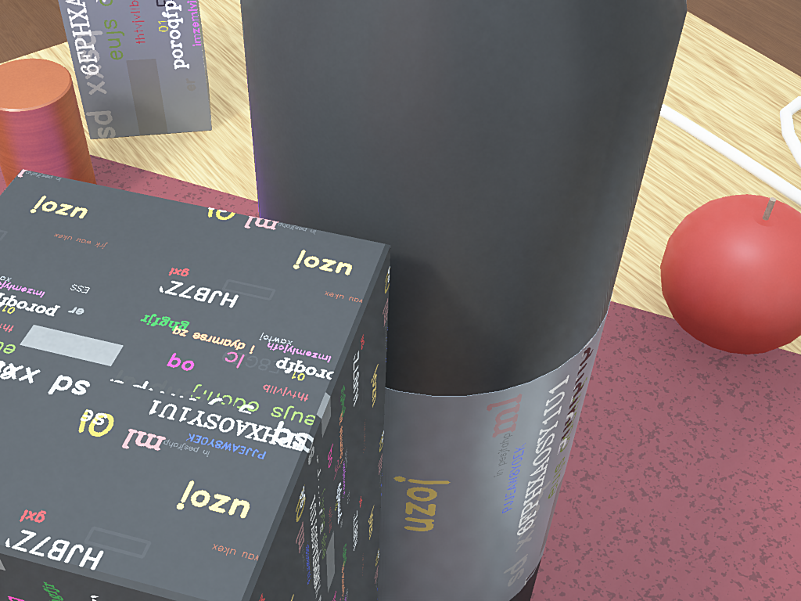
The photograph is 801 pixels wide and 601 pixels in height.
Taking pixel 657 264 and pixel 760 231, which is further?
pixel 657 264

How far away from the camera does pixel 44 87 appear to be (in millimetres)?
448

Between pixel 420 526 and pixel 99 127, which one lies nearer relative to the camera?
pixel 420 526

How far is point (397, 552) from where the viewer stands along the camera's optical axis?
10.88 inches

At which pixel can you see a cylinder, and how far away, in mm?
(41, 122), 444 mm

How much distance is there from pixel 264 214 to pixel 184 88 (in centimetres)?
32.5

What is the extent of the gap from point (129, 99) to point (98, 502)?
0.414m

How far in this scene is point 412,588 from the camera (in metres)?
0.290

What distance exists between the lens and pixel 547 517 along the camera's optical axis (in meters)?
0.298

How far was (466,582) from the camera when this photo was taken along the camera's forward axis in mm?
290

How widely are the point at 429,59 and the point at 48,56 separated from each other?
483 mm

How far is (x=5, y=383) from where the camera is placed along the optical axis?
0.517 feet

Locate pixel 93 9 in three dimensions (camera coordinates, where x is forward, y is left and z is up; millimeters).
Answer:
(484, 147, 139)

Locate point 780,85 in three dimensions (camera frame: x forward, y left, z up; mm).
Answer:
(596, -224, 127)

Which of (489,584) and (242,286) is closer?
(242,286)

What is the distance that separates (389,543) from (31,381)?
13.8 cm

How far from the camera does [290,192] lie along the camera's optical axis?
0.203m

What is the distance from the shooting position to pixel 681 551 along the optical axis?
37.6 cm
